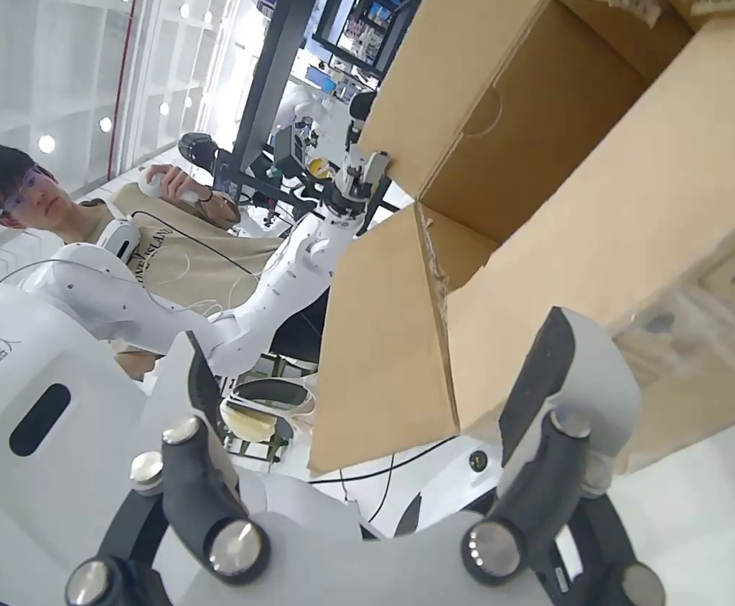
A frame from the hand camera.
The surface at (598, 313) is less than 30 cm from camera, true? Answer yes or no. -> yes
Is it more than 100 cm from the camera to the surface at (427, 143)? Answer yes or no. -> no
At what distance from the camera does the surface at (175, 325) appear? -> about 58.6 cm
